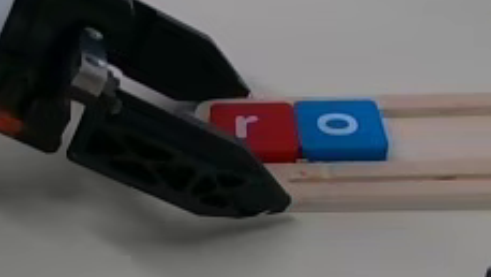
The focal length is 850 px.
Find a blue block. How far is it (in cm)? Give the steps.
Pixel: (337, 129)
Edges: (299, 130), (384, 130)
Span in the image = 384 - 299 = 85 px
Physical span ≈ 3.0 cm
Depth = focal length * physical span / span in the image = 850 * 3.0 / 85 = 30.0 cm
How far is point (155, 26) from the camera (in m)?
0.303
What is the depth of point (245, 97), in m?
0.336
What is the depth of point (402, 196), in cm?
28.3
